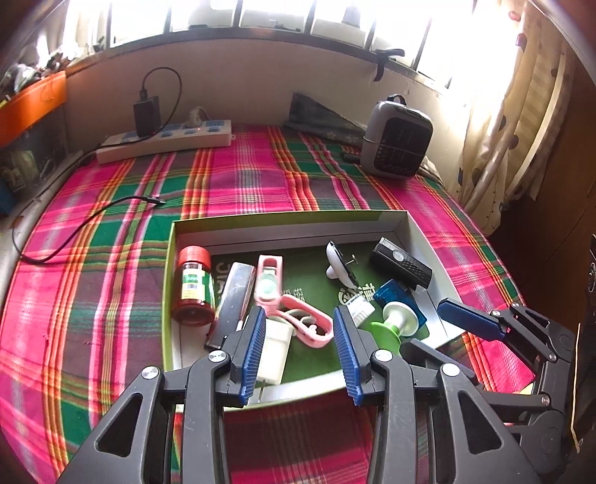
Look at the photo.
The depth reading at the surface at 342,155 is 392 mm.
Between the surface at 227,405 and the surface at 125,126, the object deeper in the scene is the surface at 125,126.
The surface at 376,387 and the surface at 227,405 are 52 mm apart.
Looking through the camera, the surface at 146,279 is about 170 mm away.
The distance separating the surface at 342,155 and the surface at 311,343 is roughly 350 mm.
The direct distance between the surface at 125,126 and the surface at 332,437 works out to 583 mm.
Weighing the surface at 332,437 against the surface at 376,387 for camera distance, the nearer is the surface at 376,387.
